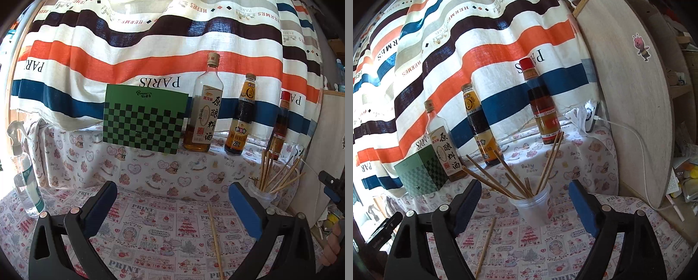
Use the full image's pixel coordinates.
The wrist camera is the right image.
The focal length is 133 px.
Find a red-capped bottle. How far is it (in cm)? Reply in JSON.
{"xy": [540, 103], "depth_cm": 34.0}
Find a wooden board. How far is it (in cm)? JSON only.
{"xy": [633, 103], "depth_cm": 19.1}
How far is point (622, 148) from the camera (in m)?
0.279
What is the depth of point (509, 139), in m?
0.439
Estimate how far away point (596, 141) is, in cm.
31.9
